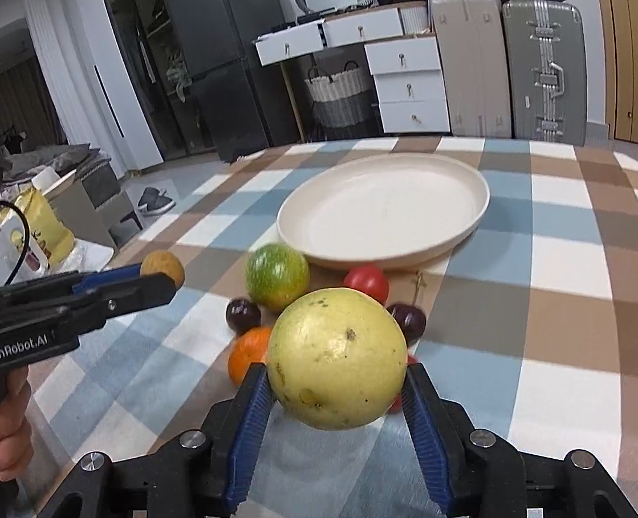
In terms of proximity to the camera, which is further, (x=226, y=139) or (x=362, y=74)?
(x=226, y=139)

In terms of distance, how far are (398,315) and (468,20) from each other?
1487 millimetres

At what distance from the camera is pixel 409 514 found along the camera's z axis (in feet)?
0.404

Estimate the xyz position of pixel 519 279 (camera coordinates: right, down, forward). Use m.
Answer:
(0.142, 0.012, 0.220)

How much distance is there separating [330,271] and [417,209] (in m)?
0.107

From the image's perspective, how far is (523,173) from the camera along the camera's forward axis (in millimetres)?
340

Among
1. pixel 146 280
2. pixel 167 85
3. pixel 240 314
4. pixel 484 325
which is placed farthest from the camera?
pixel 167 85

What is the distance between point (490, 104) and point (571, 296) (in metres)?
1.447

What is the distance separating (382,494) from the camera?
13.5cm

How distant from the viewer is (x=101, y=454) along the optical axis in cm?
6.3

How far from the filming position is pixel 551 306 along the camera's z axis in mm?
192

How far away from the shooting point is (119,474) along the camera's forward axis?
0.209 ft

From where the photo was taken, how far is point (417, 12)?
123.7cm

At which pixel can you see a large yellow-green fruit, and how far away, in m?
(337, 358), 0.093 m

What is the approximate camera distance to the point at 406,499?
130 mm

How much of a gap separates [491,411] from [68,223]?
1.376 m

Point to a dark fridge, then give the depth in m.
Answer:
(217, 58), 1.823 m

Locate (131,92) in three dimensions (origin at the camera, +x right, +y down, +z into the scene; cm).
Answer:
(-159.2, -143.7, 242.1)
